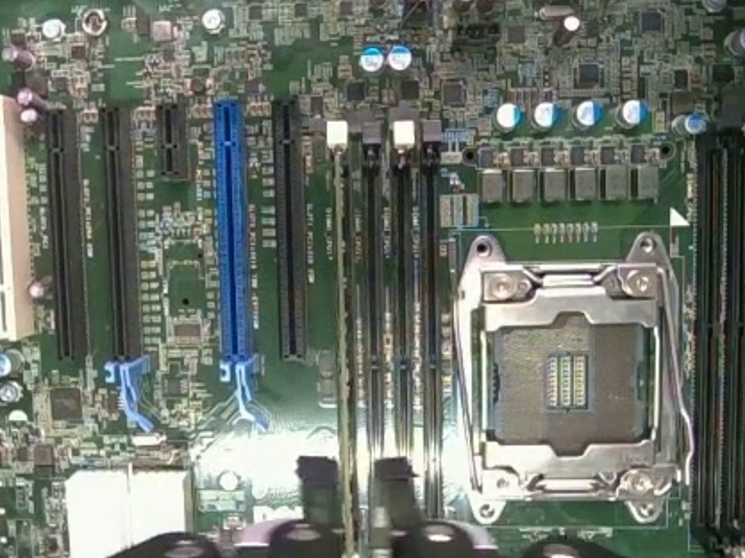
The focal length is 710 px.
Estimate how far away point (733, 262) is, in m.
0.24
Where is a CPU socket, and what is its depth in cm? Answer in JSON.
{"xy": [567, 346], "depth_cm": 24.5}
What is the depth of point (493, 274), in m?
0.24
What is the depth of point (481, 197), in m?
0.24
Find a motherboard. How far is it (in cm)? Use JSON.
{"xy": [499, 236], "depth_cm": 24.7}
